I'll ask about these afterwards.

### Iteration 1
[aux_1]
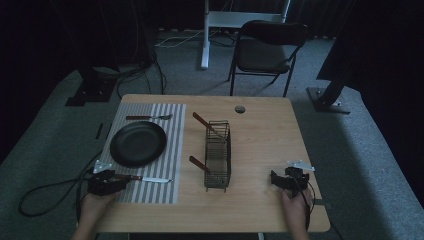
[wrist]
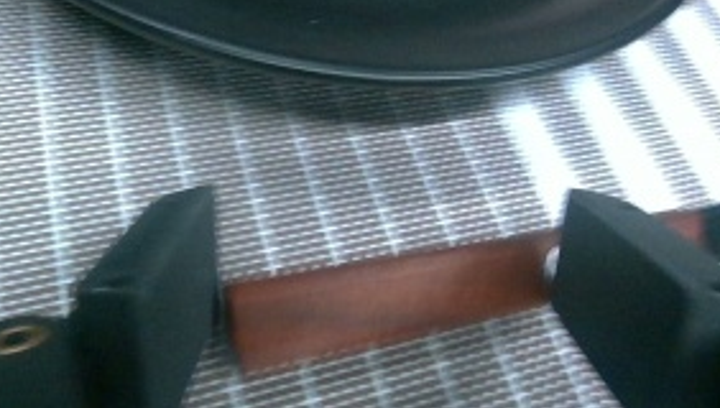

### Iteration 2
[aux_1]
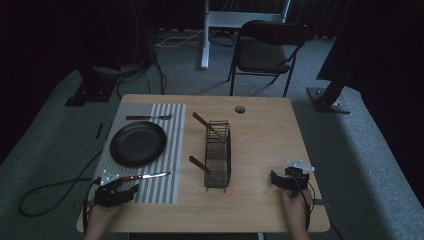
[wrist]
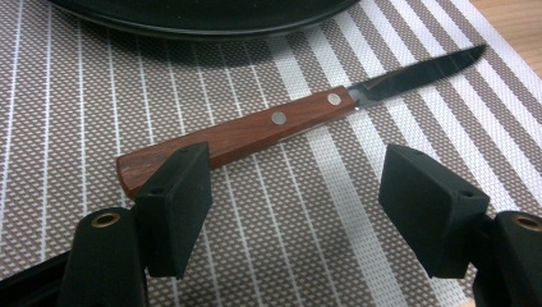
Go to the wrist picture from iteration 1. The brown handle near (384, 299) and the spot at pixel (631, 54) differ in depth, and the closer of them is the brown handle near (384, 299).

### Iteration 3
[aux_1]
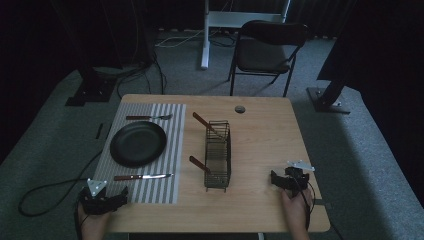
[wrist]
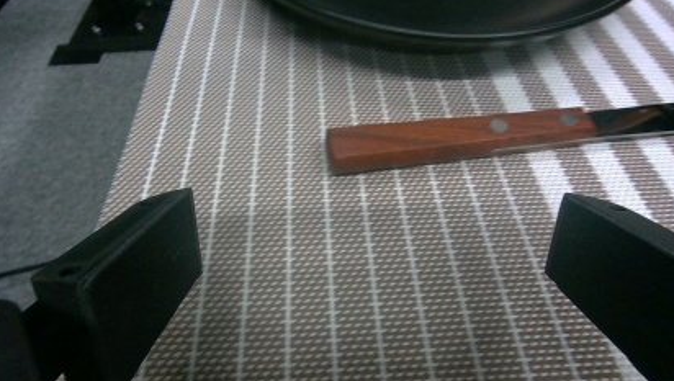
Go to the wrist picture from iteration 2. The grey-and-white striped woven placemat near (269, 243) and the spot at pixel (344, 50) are 0.110 meters apart.
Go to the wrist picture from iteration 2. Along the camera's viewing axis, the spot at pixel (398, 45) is 0.159 meters out.
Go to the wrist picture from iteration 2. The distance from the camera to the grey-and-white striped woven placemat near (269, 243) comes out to 0.100 meters.
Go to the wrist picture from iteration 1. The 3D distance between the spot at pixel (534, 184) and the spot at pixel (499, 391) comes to 0.049 meters.
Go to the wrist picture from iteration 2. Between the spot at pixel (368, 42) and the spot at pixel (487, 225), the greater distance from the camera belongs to the spot at pixel (368, 42).
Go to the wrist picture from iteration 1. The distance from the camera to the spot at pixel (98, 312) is 0.062 meters.
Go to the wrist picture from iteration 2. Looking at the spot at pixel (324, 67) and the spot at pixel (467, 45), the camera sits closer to the spot at pixel (324, 67).
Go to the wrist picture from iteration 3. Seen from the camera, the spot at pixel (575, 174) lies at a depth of 0.128 meters.
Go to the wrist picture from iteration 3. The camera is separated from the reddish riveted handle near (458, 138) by 0.125 meters.
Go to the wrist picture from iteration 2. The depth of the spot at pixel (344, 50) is 0.151 meters.
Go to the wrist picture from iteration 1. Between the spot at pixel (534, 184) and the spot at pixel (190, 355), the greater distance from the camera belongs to the spot at pixel (534, 184).
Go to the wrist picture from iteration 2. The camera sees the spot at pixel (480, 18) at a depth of 0.181 meters.
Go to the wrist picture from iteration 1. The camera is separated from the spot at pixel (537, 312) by 0.115 meters.
